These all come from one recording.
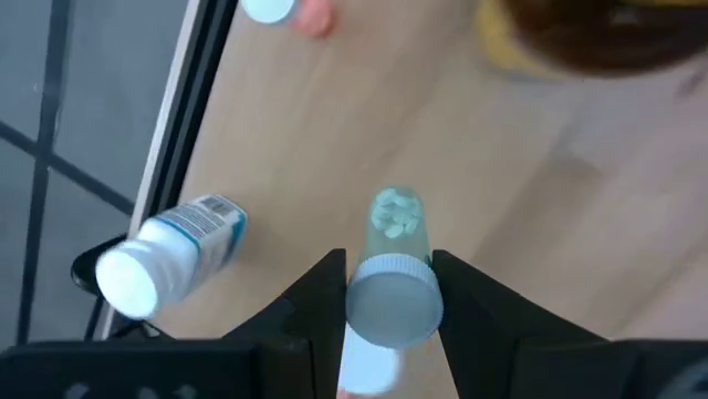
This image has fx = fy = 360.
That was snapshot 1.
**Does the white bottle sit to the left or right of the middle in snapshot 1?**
Left

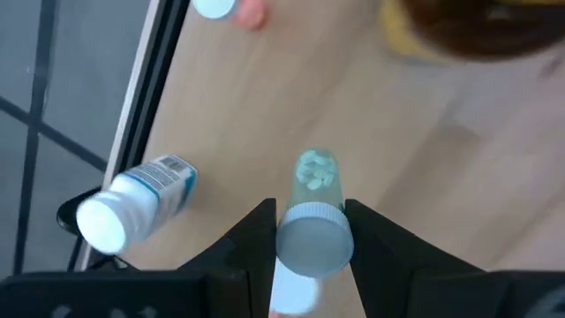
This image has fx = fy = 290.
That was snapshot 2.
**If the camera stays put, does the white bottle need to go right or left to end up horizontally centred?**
Right

